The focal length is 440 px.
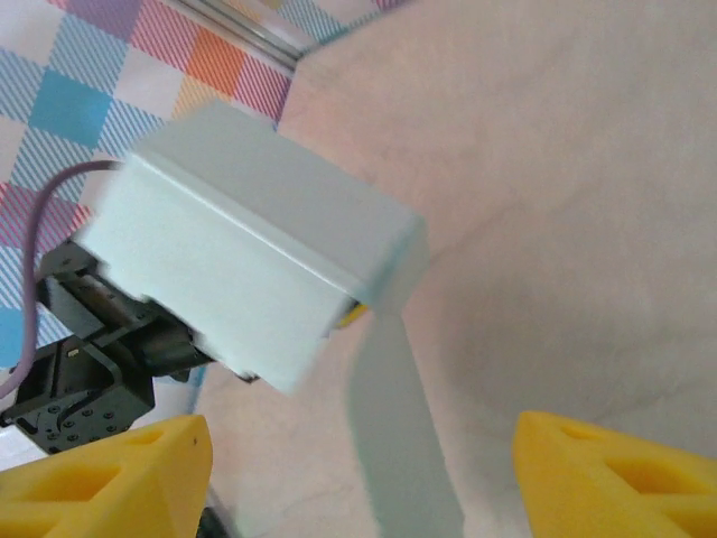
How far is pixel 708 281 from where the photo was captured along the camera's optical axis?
0.801ft

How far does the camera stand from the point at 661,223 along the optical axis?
0.885 feet

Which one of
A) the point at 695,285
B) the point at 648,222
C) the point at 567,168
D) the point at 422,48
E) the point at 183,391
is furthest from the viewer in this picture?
the point at 183,391

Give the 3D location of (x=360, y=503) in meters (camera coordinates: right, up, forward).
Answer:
(0.006, -0.215, 0.403)

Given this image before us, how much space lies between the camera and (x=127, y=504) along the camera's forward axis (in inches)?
2.48

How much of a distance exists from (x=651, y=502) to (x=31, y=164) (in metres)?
0.78

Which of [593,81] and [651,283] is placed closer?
[651,283]

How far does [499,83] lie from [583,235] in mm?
178

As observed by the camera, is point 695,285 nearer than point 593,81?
Yes

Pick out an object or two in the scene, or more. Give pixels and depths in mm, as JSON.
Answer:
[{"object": "box", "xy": [241, 248], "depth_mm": 142}]

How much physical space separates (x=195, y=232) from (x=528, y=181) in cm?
28.8

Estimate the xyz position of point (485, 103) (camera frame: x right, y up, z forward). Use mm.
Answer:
(123, 156, 409)

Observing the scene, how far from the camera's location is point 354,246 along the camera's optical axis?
0.14 metres

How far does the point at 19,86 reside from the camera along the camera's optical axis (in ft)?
2.00

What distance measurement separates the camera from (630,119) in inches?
11.83

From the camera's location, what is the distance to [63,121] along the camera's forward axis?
0.65 m

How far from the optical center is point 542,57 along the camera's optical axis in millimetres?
371

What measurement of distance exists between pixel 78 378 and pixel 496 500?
30.0cm
